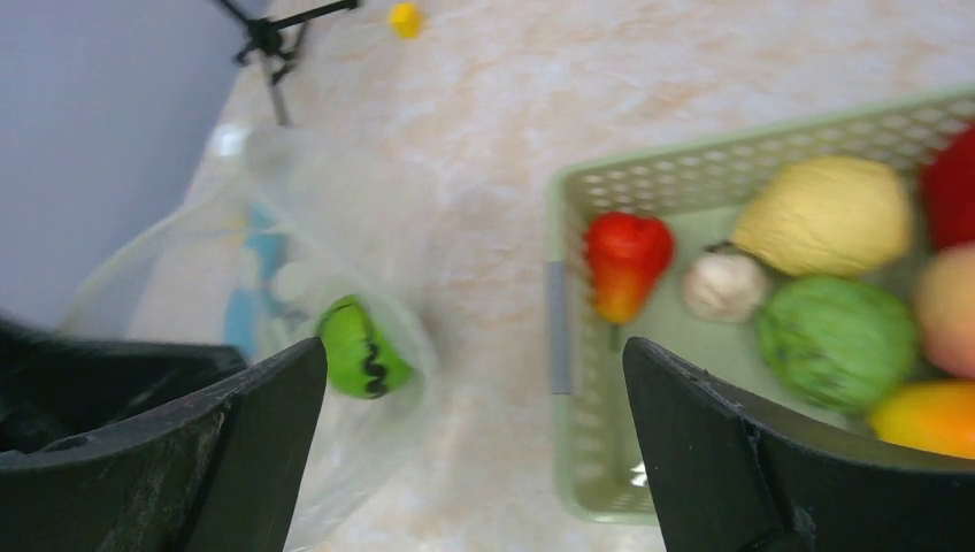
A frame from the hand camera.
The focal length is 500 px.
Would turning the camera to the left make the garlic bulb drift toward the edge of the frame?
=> Yes
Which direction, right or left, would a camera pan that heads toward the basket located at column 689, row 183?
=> Right
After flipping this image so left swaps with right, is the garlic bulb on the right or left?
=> Left
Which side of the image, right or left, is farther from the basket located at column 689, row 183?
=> Left
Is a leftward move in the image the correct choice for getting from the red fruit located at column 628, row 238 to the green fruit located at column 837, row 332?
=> No
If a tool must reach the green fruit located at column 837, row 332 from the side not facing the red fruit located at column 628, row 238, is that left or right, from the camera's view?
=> Right
